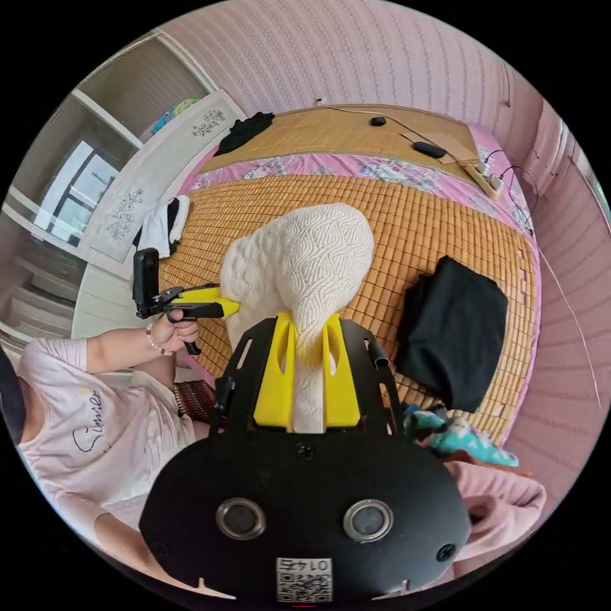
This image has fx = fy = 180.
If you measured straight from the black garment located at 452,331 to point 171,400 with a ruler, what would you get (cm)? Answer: It's about 101.0 centimetres.
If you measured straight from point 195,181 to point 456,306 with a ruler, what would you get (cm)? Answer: It's about 181.0 centimetres.
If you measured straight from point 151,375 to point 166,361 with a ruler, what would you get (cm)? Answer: It's about 11.9 centimetres.
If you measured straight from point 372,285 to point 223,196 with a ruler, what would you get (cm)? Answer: It's about 93.1 centimetres.
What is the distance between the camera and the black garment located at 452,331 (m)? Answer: Approximately 0.334 metres.
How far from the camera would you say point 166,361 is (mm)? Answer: 696 millimetres or so.
